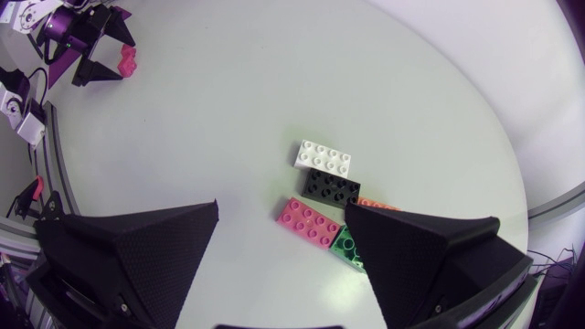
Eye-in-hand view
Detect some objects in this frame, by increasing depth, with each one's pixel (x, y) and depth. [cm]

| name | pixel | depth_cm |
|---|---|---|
| green toy brick | [343, 246] | 20.0 |
| pink toy brick | [312, 226] | 20.8 |
| black toy brick | [322, 186] | 22.9 |
| white toy brick | [311, 154] | 24.4 |
| pink toy brick | [127, 66] | 27.1 |
| pink toy brick | [127, 50] | 27.9 |

